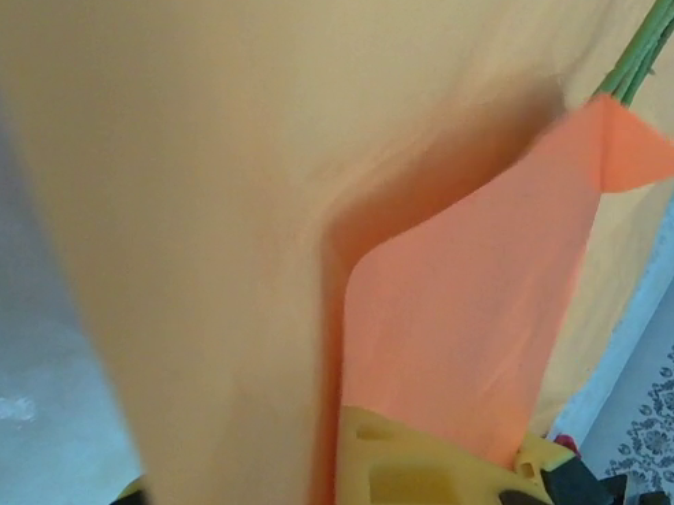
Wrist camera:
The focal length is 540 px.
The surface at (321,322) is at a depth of 0.147 meters.
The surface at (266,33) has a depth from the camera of 0.105 meters.
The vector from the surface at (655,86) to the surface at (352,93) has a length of 0.264 meters.
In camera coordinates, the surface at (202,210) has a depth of 0.110 meters.
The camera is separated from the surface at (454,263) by 0.182 meters.
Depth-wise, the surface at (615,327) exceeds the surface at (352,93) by 0.425 meters.
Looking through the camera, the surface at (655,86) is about 0.311 meters away.
